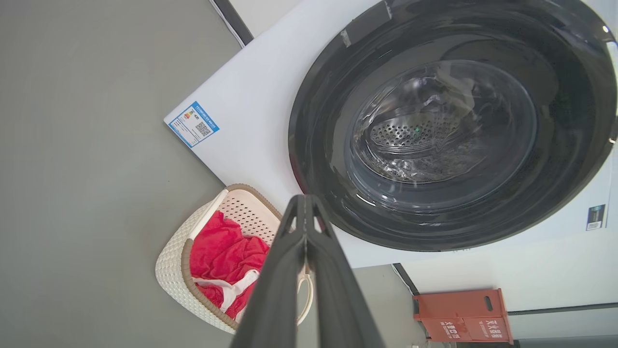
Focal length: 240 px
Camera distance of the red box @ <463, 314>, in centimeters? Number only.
134.9

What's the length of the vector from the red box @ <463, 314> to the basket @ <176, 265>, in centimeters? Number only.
167.6

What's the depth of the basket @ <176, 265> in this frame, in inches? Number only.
14.5

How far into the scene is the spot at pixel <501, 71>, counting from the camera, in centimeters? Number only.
31.9

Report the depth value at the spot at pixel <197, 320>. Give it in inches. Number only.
18.0

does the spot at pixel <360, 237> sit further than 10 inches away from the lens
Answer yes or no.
yes

